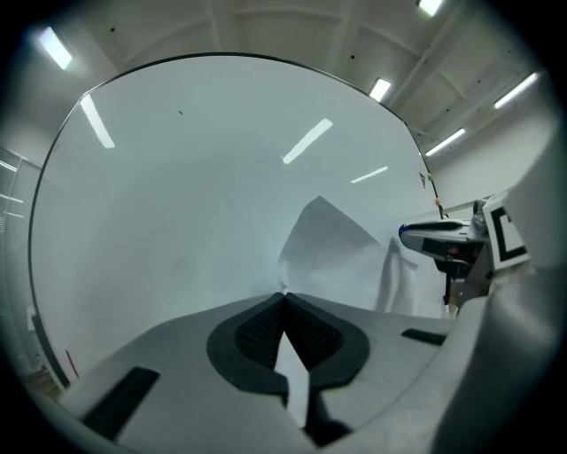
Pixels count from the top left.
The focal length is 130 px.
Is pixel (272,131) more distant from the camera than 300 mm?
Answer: no
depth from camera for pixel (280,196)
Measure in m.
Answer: roughly 0.153 m
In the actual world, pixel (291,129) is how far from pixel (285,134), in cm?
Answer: roughly 1.8 cm
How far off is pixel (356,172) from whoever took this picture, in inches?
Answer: roughly 7.5 in
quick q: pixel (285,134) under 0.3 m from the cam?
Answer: yes
